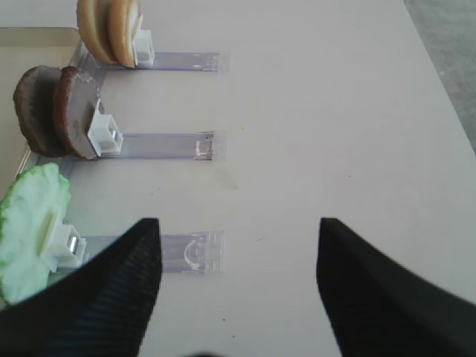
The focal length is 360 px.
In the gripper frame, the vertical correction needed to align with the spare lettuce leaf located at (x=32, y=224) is 0.055 metres down.
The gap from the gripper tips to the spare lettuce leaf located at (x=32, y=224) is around 0.181 metres.
